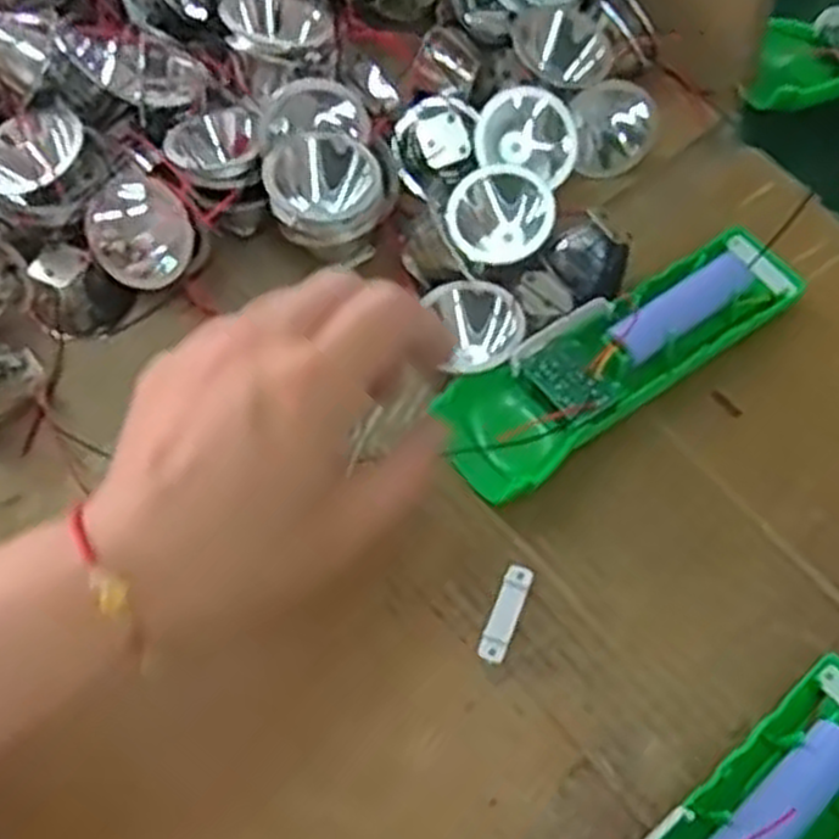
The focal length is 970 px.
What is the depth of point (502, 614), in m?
0.347
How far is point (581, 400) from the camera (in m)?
0.361
